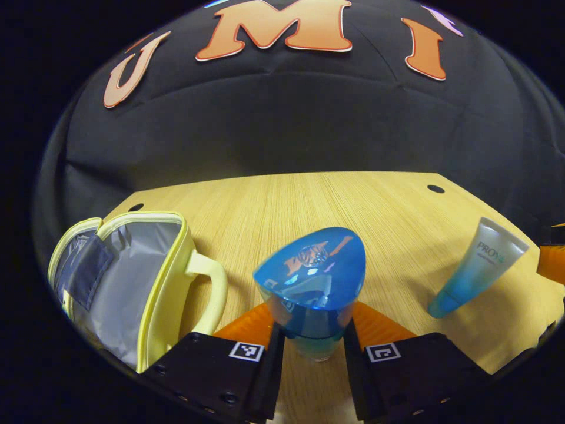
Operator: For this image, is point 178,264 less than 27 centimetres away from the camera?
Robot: yep
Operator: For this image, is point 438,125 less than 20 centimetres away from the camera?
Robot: nope
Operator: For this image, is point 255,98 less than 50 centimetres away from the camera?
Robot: yep
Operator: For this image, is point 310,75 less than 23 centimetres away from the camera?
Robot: nope
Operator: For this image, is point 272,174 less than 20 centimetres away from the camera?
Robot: nope
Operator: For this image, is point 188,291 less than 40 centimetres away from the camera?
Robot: yep
